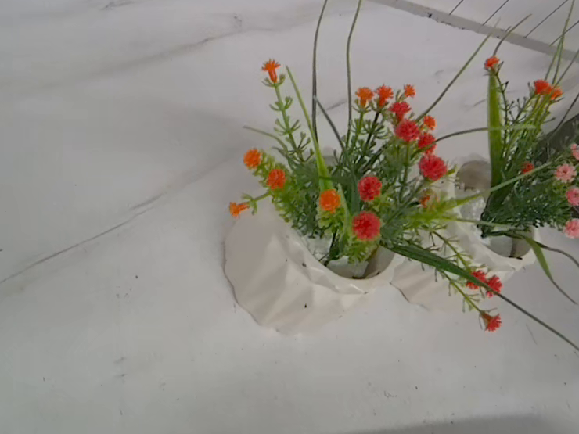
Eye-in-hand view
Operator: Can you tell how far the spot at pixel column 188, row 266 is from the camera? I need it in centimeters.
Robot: Somewhere near 32.2cm.
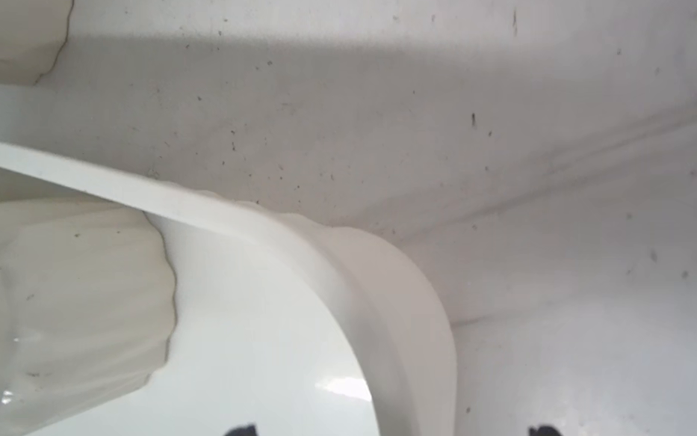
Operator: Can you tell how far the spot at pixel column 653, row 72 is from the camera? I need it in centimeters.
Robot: Somewhere near 13.0cm.
